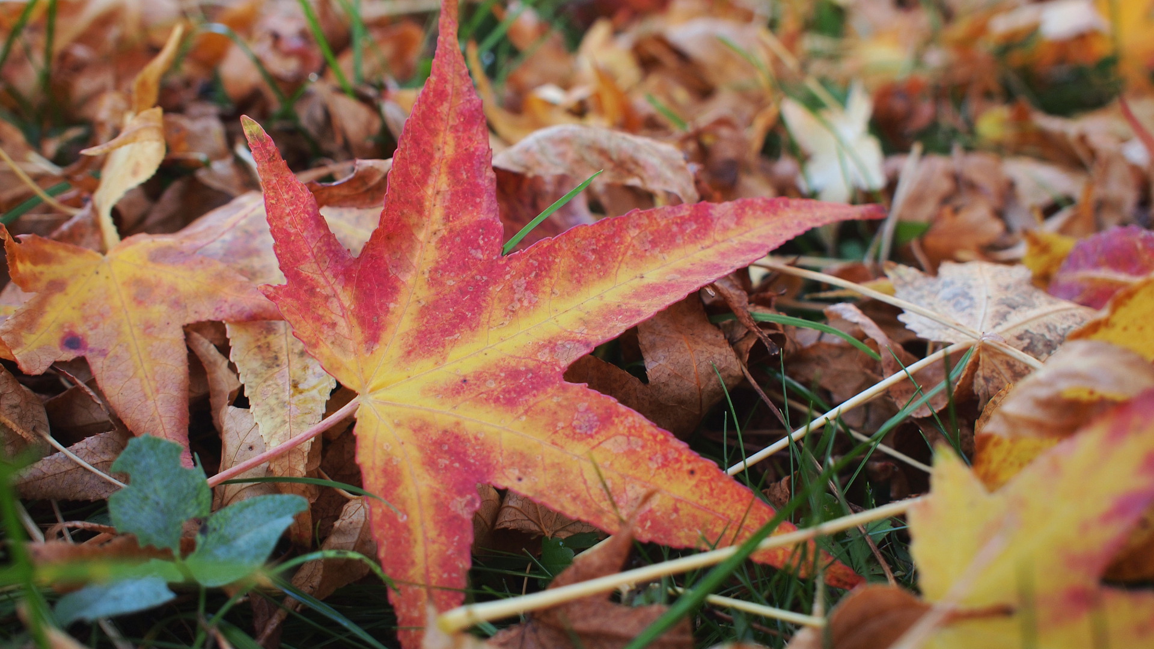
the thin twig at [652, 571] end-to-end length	7.3 cm
